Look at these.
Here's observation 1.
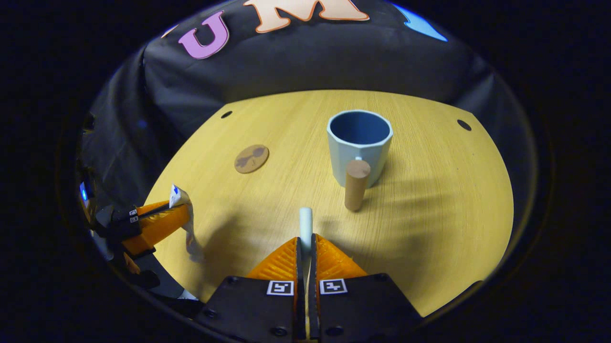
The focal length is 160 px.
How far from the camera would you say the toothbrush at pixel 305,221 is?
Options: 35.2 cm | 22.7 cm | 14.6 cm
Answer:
14.6 cm
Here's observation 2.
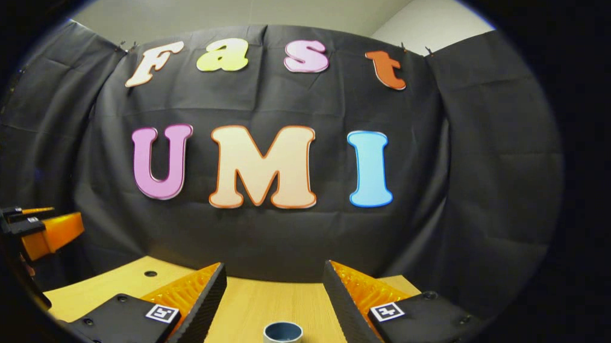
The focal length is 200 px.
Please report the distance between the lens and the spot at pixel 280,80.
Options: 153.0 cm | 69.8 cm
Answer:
69.8 cm
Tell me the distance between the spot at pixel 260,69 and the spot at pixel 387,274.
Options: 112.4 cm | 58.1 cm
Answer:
112.4 cm
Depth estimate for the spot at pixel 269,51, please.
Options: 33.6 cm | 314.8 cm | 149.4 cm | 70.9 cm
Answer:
70.9 cm
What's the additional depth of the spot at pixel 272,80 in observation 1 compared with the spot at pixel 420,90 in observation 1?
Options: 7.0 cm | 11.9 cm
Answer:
11.9 cm
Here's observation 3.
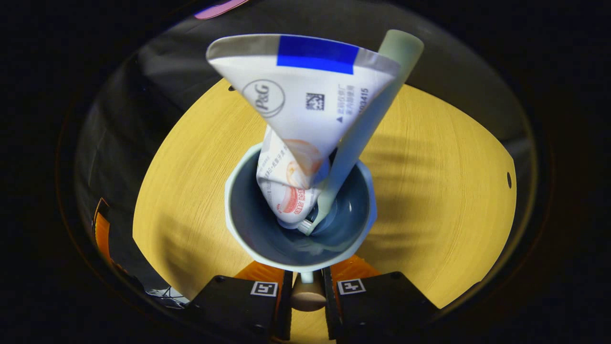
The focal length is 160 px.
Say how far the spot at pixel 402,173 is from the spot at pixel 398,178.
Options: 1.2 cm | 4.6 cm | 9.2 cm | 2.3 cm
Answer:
1.2 cm
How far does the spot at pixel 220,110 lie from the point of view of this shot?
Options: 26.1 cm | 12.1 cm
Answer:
26.1 cm
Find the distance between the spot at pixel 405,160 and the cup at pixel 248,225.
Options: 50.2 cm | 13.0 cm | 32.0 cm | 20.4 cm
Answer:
20.4 cm
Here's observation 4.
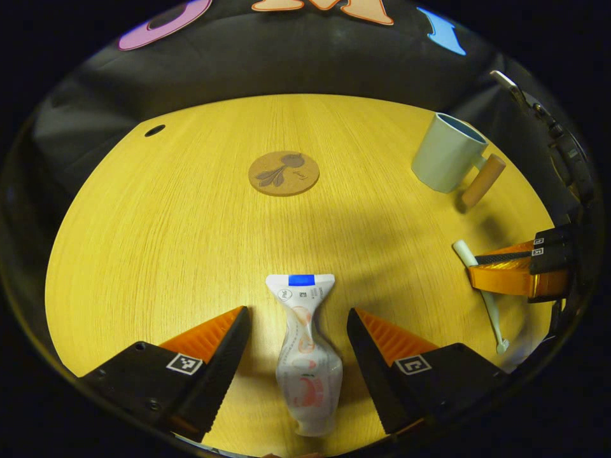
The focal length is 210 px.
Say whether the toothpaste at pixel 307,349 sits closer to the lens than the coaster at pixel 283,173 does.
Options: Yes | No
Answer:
Yes
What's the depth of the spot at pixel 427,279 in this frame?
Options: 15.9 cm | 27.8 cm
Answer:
15.9 cm
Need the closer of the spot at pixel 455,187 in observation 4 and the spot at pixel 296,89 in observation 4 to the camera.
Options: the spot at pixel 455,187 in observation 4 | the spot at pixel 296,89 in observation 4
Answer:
the spot at pixel 455,187 in observation 4
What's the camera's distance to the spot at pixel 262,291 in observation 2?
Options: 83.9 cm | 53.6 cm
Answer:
53.6 cm
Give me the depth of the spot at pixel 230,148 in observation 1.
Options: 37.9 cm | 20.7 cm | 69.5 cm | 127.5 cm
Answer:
37.9 cm
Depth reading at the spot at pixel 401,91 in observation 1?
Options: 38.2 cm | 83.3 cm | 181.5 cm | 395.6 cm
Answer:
38.2 cm
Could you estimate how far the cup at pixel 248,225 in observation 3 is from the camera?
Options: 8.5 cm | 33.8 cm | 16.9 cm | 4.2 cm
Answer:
8.5 cm
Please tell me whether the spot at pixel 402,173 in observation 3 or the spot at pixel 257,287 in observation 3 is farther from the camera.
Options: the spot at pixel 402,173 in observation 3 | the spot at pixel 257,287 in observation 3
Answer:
the spot at pixel 402,173 in observation 3
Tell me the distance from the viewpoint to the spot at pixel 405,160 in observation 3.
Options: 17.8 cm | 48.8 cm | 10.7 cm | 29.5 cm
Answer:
17.8 cm
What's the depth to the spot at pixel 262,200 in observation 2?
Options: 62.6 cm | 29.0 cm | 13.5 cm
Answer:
62.6 cm
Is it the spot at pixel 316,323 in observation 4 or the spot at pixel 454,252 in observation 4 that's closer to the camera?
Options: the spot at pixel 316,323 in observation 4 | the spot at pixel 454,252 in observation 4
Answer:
the spot at pixel 316,323 in observation 4
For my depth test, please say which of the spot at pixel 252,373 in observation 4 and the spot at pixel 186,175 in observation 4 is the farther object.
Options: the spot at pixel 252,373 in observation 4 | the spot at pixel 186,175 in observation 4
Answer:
the spot at pixel 186,175 in observation 4
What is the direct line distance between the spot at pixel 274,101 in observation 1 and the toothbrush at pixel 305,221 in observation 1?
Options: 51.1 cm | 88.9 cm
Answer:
51.1 cm
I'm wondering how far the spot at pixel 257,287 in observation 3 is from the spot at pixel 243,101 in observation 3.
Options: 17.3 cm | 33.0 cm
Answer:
33.0 cm
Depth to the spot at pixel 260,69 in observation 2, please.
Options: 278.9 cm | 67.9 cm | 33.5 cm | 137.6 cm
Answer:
67.9 cm
